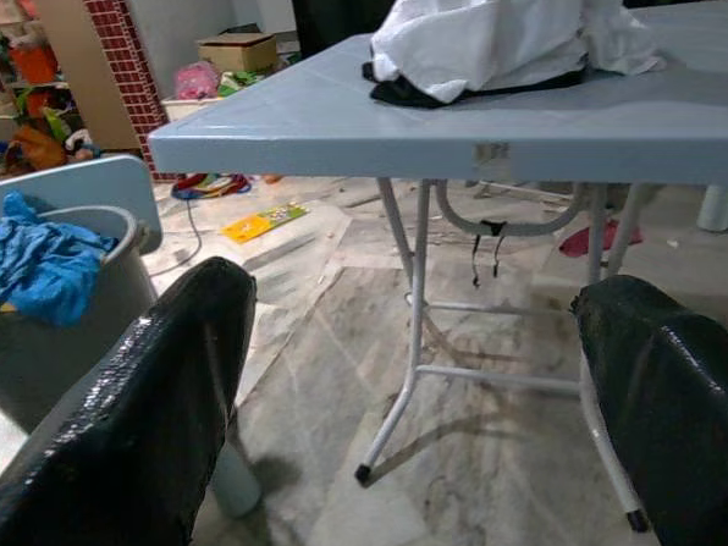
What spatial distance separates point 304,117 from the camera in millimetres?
523

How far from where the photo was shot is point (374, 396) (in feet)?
3.651

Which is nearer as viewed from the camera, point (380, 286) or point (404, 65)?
point (404, 65)

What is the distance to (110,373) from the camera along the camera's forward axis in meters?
0.062

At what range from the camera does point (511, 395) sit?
3.435 feet

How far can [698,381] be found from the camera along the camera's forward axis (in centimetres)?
6.5

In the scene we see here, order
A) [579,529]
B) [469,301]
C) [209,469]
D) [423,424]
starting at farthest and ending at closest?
1. [469,301]
2. [423,424]
3. [579,529]
4. [209,469]

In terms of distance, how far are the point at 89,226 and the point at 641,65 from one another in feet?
2.674

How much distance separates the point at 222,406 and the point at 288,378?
45.18 inches

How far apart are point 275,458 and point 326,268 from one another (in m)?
0.695

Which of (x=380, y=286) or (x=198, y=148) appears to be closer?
(x=198, y=148)

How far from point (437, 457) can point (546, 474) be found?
0.202 m

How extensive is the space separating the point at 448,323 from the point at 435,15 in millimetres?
900

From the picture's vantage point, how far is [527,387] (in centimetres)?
105.5

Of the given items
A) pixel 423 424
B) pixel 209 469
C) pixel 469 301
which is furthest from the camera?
pixel 469 301

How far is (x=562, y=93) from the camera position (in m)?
0.477

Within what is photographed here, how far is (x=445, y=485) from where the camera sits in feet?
2.989

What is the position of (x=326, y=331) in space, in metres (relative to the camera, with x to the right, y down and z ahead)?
(-0.099, 0.159, 1.327)

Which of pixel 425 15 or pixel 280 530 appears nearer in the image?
pixel 425 15

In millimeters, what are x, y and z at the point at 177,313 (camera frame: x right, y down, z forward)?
(-28, 6, 74)

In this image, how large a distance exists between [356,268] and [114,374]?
1.495m

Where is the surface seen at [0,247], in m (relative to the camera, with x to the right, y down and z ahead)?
(-0.450, -0.032, 0.614)

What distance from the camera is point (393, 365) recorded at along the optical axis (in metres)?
1.184
